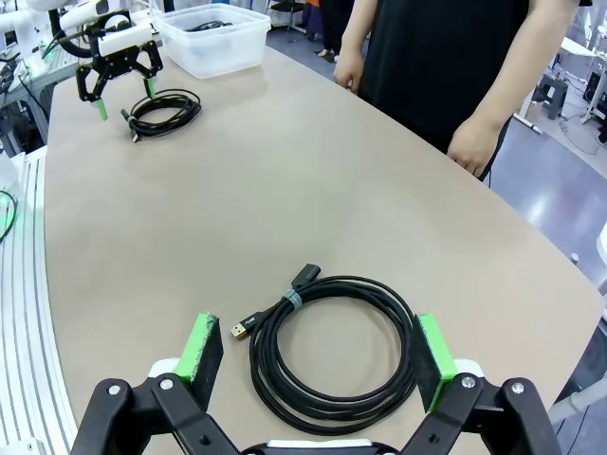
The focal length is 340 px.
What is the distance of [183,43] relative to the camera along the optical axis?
606 mm

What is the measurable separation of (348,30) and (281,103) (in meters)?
0.365

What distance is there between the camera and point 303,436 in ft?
0.823

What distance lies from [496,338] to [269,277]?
0.825ft

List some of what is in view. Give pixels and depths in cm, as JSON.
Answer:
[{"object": "bin", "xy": [211, 38], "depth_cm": 60.6}]

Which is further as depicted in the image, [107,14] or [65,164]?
[65,164]

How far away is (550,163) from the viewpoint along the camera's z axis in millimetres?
2201

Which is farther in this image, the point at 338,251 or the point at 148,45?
the point at 148,45

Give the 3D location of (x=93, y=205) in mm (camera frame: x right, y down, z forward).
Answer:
(-297, -44, 418)

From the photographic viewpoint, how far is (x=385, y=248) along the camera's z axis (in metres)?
0.387

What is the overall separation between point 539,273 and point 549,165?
2514 mm

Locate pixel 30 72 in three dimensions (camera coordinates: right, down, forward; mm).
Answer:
(-1470, -880, 1257)

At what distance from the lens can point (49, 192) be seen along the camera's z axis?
43.6 cm

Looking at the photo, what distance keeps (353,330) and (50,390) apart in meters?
0.448

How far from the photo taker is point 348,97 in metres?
0.638

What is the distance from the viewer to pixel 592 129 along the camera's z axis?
9.270ft

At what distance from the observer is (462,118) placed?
2.053ft

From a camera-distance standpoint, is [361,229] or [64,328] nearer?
[64,328]
